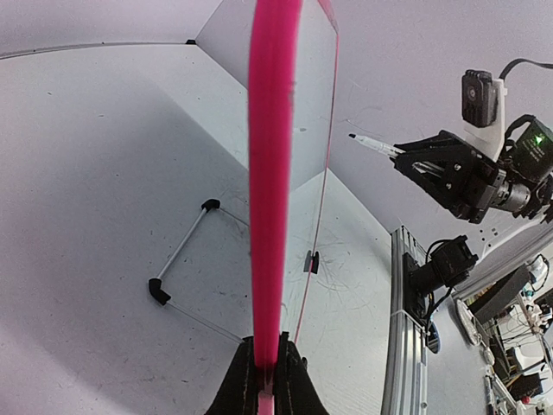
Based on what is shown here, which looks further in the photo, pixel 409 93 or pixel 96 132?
pixel 409 93

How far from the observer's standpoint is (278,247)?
2.00 inches

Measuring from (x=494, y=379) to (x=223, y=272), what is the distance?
893mm

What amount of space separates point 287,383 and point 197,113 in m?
0.467

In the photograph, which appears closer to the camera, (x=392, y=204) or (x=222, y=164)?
(x=222, y=164)

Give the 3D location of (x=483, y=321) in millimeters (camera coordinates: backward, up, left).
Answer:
(-1110, -591, -1064)

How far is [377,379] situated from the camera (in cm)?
35.0

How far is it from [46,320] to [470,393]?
0.819 meters

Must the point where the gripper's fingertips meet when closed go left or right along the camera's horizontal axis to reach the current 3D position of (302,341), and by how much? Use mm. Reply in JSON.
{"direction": "right", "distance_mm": 40}

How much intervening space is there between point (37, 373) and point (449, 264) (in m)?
0.626

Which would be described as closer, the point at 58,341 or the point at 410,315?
the point at 58,341

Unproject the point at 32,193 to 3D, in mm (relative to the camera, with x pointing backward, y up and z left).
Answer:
(-210, 8, 217)

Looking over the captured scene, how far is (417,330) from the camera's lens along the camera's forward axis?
1.565ft

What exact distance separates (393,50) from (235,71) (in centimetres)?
39.2

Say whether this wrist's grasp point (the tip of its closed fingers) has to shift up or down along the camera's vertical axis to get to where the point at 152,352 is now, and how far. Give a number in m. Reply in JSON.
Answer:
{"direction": "down", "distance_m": 0.071}

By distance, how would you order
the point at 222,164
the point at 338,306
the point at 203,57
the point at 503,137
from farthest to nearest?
the point at 203,57 > the point at 222,164 > the point at 338,306 > the point at 503,137

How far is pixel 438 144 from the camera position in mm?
260

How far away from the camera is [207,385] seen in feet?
0.712

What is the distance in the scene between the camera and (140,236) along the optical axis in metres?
0.268

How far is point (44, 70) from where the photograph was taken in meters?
0.294

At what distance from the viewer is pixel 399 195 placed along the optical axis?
0.689m

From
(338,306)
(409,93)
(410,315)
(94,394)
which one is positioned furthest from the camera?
(409,93)

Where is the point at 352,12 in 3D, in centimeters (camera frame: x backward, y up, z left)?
(-55.3, 42.8, -18.8)

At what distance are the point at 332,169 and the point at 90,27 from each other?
2.041 feet

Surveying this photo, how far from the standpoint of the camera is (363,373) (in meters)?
0.340

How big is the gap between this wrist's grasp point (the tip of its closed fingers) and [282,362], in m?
0.019

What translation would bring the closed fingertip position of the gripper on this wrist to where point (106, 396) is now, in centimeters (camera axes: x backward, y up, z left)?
(-6.6, -9.0, 11.9)
